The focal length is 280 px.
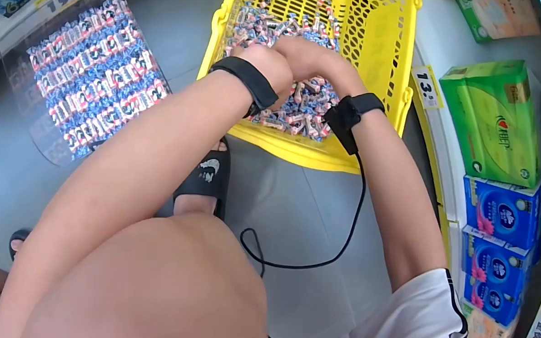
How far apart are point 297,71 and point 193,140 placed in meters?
0.218

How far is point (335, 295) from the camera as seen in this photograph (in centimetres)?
74.2

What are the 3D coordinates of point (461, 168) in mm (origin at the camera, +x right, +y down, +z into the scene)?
(505, -11, 609)

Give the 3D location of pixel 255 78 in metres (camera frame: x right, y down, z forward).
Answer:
(-0.011, -0.080, 0.239)

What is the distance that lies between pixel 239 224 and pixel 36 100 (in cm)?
51.3

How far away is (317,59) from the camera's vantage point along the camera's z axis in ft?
1.125

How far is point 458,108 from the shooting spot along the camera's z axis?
1.754ft

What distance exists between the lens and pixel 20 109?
375 mm

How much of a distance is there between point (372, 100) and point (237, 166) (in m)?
0.340

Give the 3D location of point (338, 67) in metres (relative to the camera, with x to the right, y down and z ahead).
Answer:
(0.088, -0.128, 0.333)

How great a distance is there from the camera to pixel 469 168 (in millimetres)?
591

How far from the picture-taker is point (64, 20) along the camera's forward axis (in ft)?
1.263

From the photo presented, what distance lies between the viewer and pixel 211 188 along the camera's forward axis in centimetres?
50.1

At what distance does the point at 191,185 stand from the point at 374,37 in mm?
449

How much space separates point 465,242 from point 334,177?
450 millimetres

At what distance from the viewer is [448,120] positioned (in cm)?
56.6

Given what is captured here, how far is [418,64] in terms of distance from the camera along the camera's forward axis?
531mm
